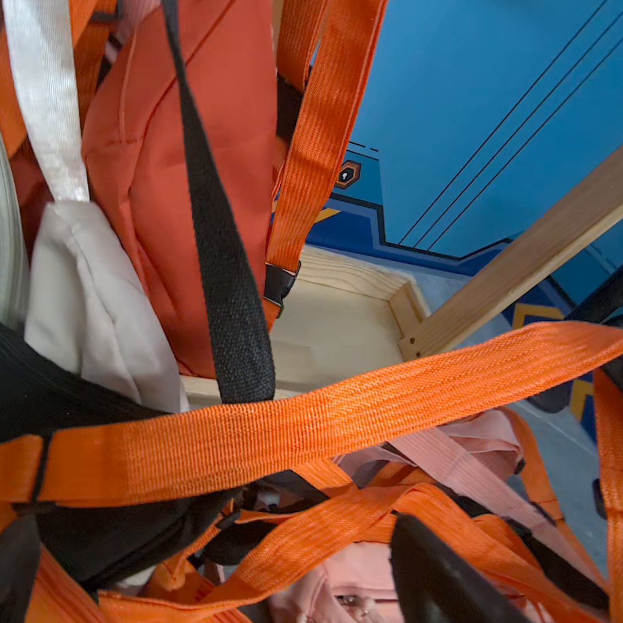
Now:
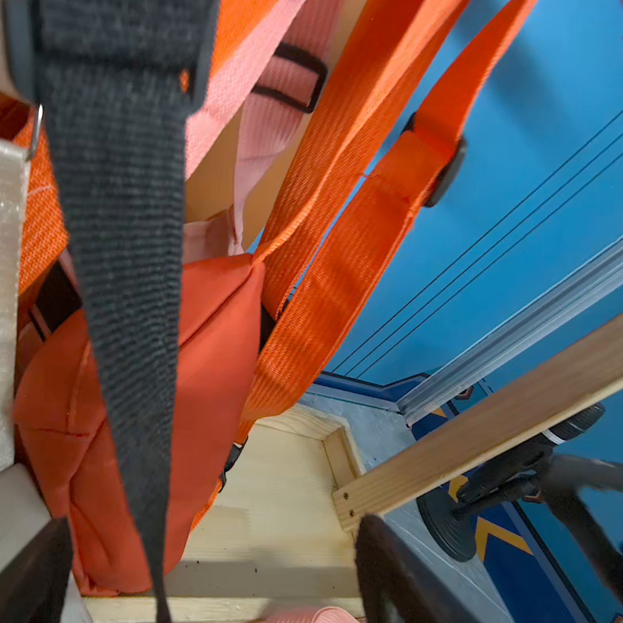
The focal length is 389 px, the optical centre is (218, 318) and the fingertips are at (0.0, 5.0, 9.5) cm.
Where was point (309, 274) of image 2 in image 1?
[327, 24]
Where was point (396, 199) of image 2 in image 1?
out of view
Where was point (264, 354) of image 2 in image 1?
[297, 132]
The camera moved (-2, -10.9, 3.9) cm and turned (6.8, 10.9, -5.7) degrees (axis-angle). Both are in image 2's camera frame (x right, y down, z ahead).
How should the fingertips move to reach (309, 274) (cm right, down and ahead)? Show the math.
Match in image 1: (327, 24)
Lens distortion: small, but non-square pixels can throw off triangulation
Depth: about 22.6 cm
Right of the camera: about 5.3 cm
Down from the camera: about -2.4 cm
From the fingertips = (right, down, depth) - fingertips = (5.3, -2.4, 22.6) - (0.0, 5.0, 9.5) = (5.3, -7.4, 13.1) cm
Would closing now pinch that exact spot? no
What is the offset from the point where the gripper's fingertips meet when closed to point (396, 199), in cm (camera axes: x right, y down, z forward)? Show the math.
Match in image 1: out of view, so can't triangulate
Depth: about 17.9 cm
Right of the camera: about 8.2 cm
Down from the camera: about -5.1 cm
From the fingertips = (right, down, depth) - fingertips = (8.2, -5.1, 17.9) - (0.0, 5.0, 9.5) = (8.2, -10.1, 8.4) cm
Would closing now pinch that exact spot? no
